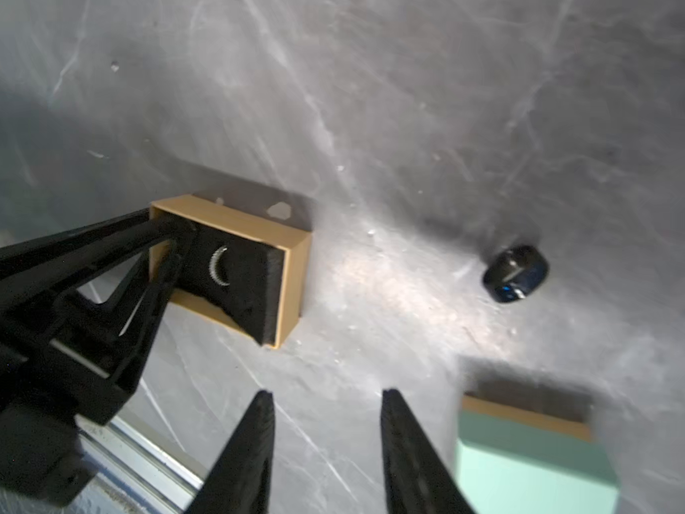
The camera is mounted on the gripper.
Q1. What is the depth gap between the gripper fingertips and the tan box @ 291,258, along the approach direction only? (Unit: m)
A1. 0.064

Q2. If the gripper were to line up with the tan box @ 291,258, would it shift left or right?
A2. left

